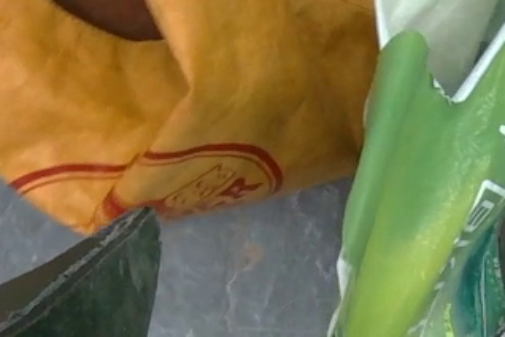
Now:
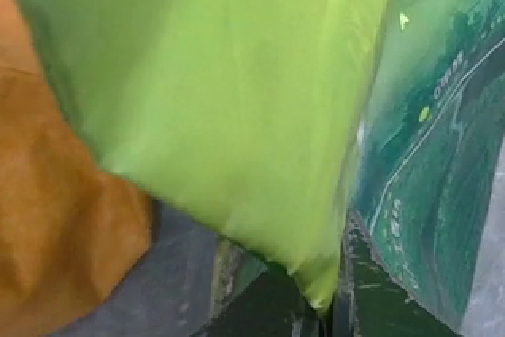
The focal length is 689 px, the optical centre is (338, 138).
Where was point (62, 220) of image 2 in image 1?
hidden
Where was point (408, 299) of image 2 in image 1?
on the gripper
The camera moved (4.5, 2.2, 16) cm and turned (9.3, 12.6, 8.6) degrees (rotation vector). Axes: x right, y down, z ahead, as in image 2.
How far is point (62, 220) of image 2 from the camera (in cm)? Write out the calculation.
In image 1: hidden, so can't triangulate
Depth by eye ~ 29.1 cm
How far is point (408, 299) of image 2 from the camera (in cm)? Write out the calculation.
In image 1: it moves with the camera, so can't triangulate
Depth by eye ~ 9.5 cm
